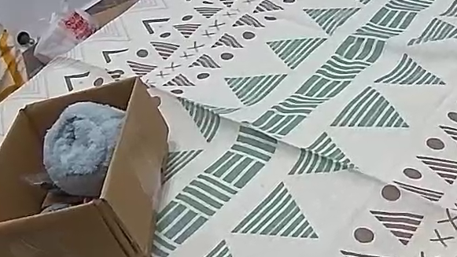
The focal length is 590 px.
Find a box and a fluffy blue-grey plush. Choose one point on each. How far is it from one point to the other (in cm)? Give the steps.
Box: at (101, 239), depth: about 46.5 cm
Fluffy blue-grey plush: at (79, 147), depth: about 52.6 cm
Offset across the image: about 8.5 cm
Depth offset = 52.6 - 46.5 = 6.1 cm
Distance = sqrt(offset across the image^2 + depth offset^2) = sqrt(8.5^2 + 6.1^2) = 10.5 cm
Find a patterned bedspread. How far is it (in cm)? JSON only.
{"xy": [385, 133], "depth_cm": 58.7}
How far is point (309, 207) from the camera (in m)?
0.535
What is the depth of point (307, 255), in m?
0.496
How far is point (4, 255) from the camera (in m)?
0.478
